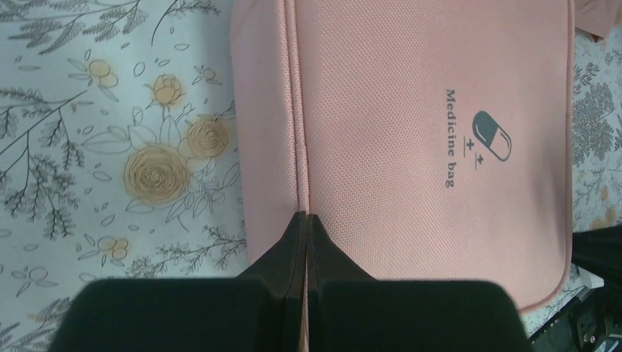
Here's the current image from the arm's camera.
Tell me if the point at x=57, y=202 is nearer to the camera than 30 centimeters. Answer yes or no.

Yes.

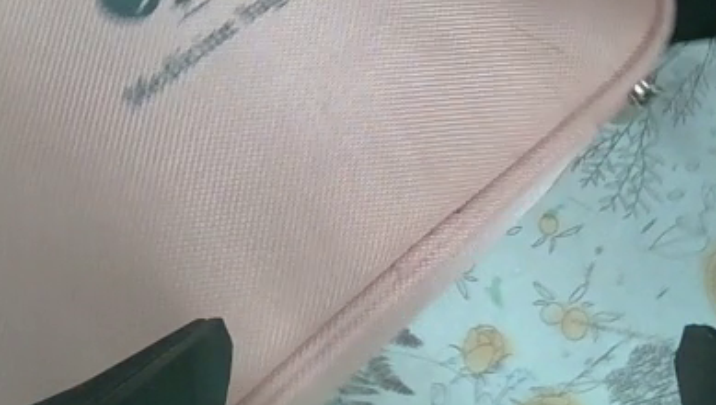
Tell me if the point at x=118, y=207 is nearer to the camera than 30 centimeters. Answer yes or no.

Yes.

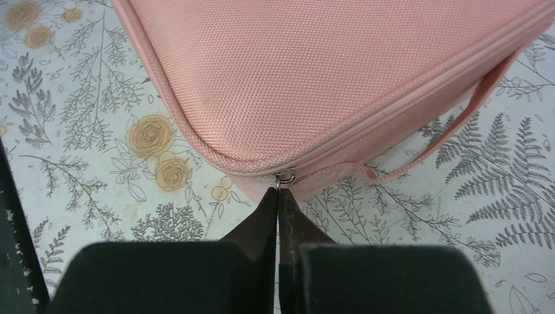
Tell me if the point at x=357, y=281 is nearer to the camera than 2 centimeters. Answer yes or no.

No.

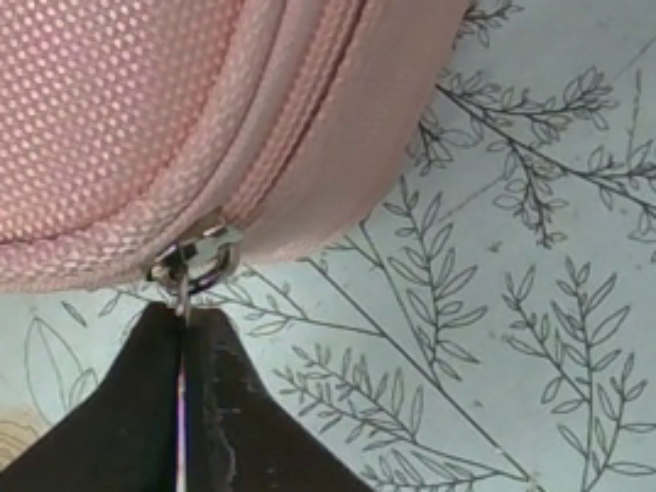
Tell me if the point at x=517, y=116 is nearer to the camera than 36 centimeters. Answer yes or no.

Yes.

